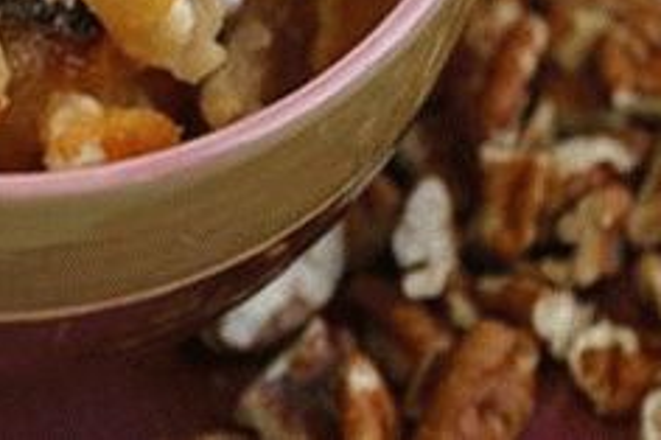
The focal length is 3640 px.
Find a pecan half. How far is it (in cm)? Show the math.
Location: (284, 298)
Edges: (219, 348), (343, 250)
Apparent size = √((343 - 219)² + (348 - 250)²) = 158 px
Physical size ≈ 1.8 cm
Distance from the camera = focal length · physical size / apparent size = 3640 · 1.8 / 158 = 41.5 cm
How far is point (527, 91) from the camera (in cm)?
43.2
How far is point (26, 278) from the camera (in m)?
0.367
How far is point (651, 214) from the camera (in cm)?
41.9
